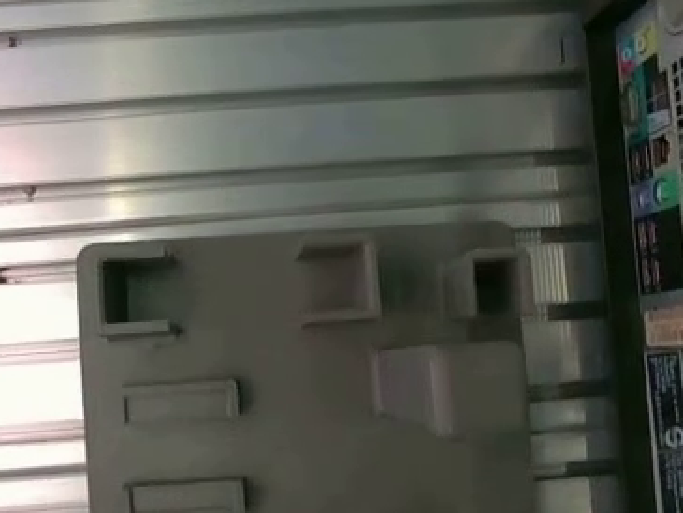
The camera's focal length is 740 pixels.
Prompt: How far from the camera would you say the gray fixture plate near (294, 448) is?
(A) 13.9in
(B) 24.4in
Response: A

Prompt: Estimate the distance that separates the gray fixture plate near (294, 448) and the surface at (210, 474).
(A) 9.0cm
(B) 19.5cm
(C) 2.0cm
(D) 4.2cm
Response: D

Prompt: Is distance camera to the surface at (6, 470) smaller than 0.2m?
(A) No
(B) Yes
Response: A

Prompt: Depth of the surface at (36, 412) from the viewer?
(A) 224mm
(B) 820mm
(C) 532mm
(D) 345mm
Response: D

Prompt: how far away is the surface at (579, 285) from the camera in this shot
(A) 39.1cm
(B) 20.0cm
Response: A

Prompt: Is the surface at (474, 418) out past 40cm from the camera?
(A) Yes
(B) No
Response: B

